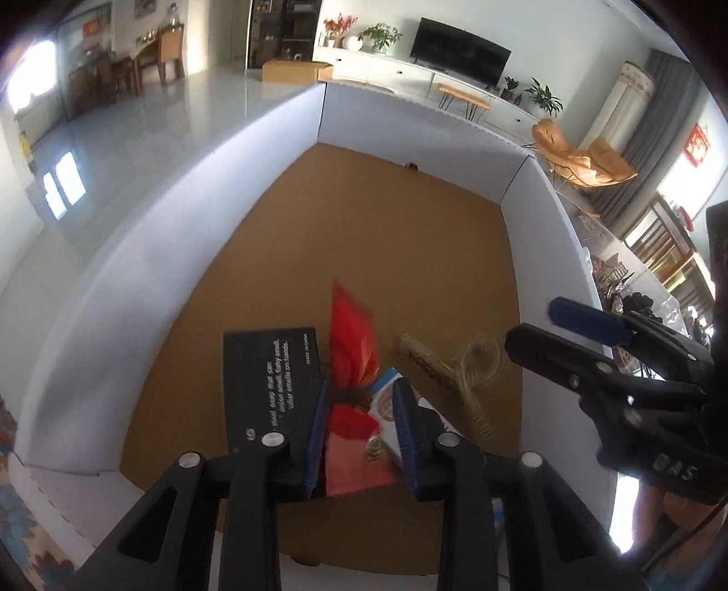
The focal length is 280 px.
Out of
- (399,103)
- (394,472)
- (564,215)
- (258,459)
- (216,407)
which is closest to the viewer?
(258,459)

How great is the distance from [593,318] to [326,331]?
0.199 m

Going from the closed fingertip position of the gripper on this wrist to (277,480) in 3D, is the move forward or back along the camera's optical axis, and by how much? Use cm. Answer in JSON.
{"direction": "back", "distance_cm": 6.7}

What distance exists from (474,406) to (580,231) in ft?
1.613

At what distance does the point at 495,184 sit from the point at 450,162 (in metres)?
0.076

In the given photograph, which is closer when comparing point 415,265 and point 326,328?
point 326,328

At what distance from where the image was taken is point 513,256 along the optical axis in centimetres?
30.8

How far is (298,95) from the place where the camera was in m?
0.252

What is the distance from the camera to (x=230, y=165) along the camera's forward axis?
0.207 meters

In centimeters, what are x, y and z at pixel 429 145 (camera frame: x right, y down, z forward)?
(10.1, -23.8, 32.9)

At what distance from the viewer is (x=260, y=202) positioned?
287 millimetres

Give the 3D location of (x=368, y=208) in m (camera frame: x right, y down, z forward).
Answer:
(0.014, -0.124, 0.307)

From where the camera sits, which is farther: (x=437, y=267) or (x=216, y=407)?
(x=437, y=267)

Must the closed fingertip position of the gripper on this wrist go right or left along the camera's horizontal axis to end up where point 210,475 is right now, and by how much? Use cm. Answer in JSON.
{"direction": "left", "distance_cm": 4.2}

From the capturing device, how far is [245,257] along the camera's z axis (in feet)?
0.812

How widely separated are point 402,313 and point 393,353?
39 mm

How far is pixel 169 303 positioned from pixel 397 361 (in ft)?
0.635

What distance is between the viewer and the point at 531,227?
27.1 centimetres

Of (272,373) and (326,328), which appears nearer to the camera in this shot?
(272,373)

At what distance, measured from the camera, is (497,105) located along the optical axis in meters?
1.867

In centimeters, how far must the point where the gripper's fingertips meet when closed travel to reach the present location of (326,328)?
10.1

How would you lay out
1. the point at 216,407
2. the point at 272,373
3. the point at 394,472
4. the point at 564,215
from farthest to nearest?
the point at 564,215 → the point at 216,407 → the point at 272,373 → the point at 394,472

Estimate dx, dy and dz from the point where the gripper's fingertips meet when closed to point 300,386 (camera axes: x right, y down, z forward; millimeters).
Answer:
(-32, 6, 26)

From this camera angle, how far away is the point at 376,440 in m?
0.106

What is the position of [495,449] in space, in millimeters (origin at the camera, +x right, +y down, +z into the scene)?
(117, 112, 195)

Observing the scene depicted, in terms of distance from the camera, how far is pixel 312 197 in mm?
302

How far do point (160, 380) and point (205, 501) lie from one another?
17.1 cm
